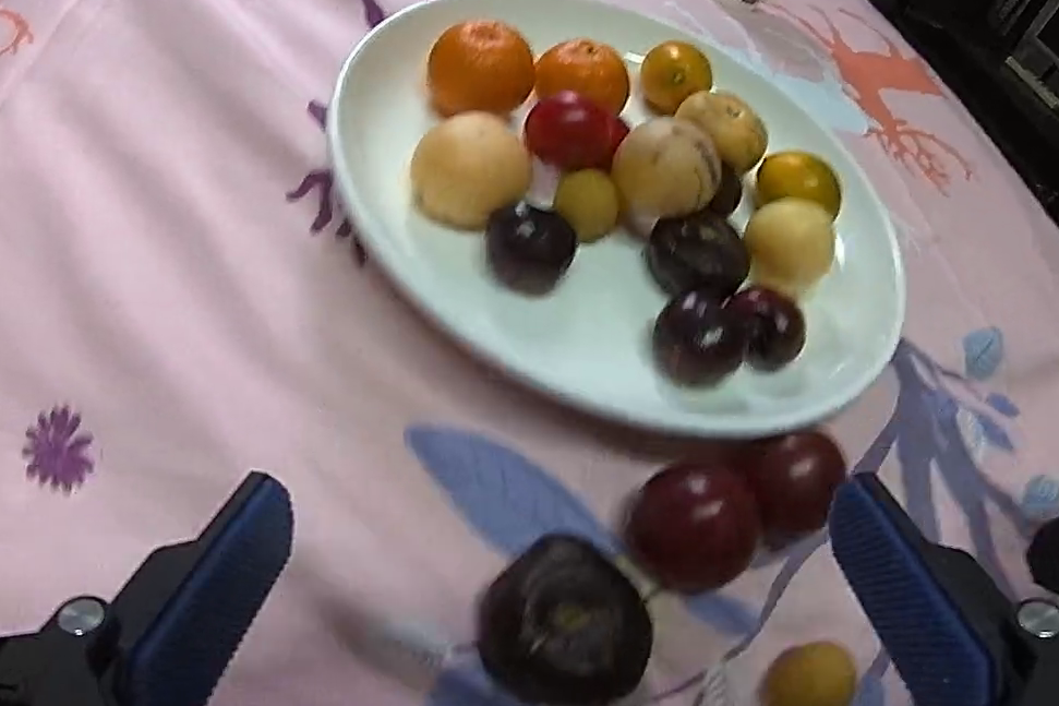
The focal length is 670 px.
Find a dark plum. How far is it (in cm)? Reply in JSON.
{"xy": [565, 620], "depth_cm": 15.6}
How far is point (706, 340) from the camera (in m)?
0.224
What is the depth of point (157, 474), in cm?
16.3
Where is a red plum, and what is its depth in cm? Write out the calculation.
Position in the image: (573, 131)
Edge pixels: (529, 113), (612, 153)
Apparent size = √((612 − 529)² + (153 − 113)²) = 92 px
True size ≈ 3.5 cm
Distance from the camera = focal length × true size / apparent size = 670 × 3.5 / 92 = 25.5 cm
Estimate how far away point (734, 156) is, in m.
0.298
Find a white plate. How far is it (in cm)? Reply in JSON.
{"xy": [592, 358], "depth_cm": 22.9}
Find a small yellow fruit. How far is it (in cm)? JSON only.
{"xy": [810, 682], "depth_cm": 16.0}
